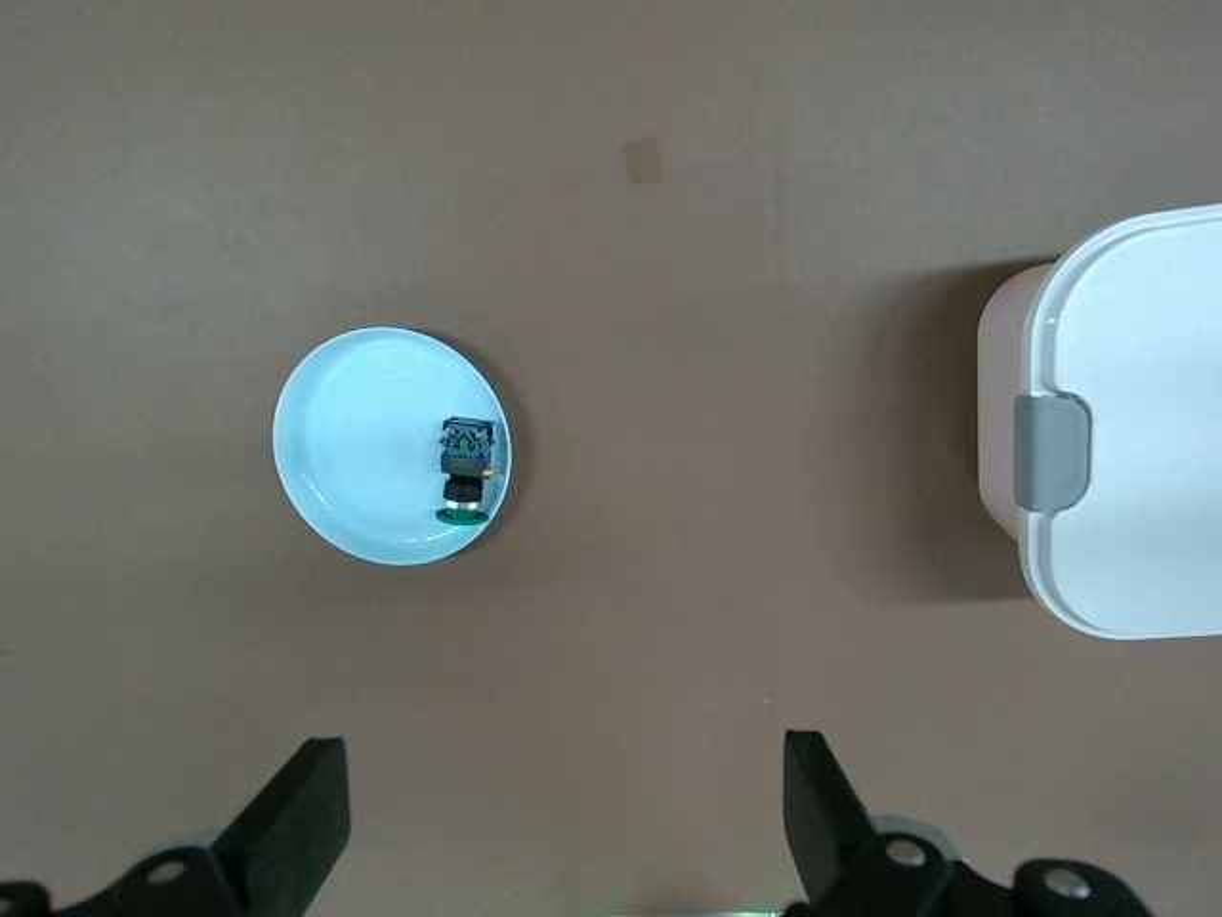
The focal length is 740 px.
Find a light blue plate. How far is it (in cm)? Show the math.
Location: (363, 409)
Endpoints: (392, 329), (392, 562)
Span in pixels = 562 − 329 = 233 px
Real span ≈ 18.3 cm
Depth = focal length × real span / span in pixels = 740 × 18.3 / 233 = 58.1 cm
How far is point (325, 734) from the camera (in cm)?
64.7
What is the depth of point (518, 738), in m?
0.635
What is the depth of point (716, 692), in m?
0.612
